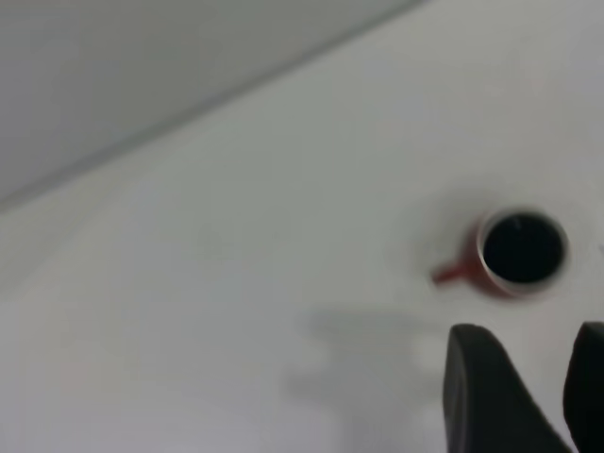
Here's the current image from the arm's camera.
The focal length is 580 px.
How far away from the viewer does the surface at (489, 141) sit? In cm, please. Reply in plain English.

The surface at (489, 141) appears at a camera distance of 64.1 cm.

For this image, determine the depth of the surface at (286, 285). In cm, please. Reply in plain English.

The surface at (286, 285) sits 64.7 cm from the camera.

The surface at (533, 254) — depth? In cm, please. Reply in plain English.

The picture puts the surface at (533, 254) at a depth of 55.7 cm.

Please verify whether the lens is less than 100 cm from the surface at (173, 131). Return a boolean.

True

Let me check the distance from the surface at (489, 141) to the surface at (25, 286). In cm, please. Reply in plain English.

The distance separating the surface at (489, 141) and the surface at (25, 286) is roughly 56.8 cm.

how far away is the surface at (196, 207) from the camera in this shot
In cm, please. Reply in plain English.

The surface at (196, 207) sits 68.5 cm from the camera.

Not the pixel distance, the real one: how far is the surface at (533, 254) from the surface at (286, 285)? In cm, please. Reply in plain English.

The actual distance between the surface at (533, 254) and the surface at (286, 285) is close to 25.9 cm.

